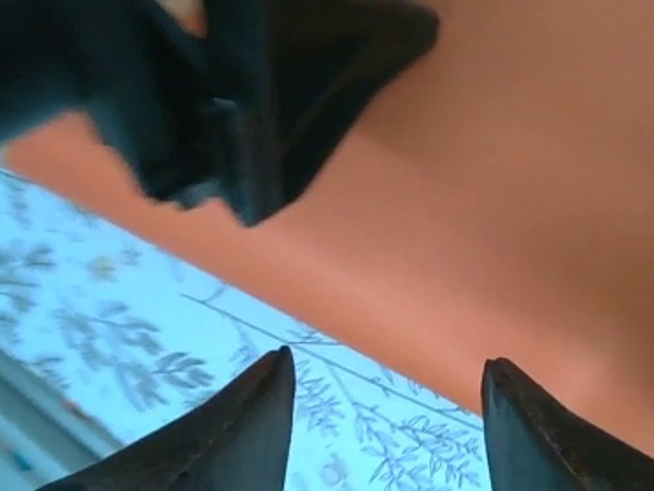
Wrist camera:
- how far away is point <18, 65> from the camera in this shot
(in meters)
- About 0.132 m.
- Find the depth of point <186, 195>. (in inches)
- About 6.6 in.
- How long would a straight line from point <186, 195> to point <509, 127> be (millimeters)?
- About 107 mm.
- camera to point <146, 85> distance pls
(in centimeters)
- About 14.4 cm.
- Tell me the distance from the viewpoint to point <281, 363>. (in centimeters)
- About 13.8 cm.
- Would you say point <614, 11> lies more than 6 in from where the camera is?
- Yes.
